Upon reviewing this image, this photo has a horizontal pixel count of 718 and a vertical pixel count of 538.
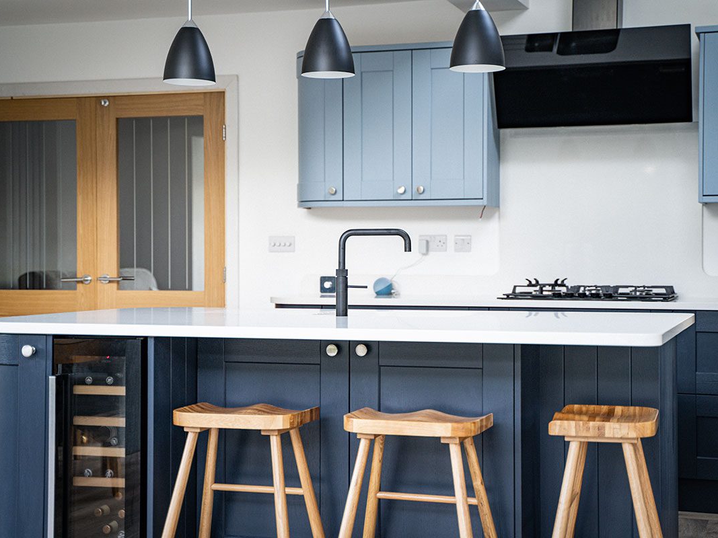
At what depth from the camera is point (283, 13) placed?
4939 millimetres

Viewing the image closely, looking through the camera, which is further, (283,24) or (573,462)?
(283,24)

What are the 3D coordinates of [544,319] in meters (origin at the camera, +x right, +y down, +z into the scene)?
(0.54, 0.15, 2.67)

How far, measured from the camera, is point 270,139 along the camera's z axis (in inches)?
196

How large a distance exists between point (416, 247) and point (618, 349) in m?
2.27

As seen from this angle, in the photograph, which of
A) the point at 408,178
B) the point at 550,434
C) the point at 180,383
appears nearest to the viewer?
the point at 550,434

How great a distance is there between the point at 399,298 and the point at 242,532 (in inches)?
70.4

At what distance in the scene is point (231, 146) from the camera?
197 inches

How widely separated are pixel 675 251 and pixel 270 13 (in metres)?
2.46

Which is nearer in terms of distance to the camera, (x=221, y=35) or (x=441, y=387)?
(x=441, y=387)

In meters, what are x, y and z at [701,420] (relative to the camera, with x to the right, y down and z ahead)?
(1.44, 0.64, 3.83)

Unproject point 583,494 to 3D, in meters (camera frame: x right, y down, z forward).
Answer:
(0.65, 0.65, 2.64)

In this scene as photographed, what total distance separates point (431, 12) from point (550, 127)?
0.90 meters

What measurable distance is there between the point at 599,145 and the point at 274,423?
2.68 m

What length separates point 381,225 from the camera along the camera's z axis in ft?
15.7

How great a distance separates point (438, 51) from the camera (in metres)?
4.41

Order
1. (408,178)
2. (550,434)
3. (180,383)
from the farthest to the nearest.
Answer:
(408,178) > (180,383) > (550,434)

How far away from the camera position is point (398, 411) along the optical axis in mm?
2638

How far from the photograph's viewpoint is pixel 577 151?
14.9ft

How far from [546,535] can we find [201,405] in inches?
42.7

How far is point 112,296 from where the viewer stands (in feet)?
17.1

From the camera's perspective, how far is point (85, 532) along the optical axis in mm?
2664
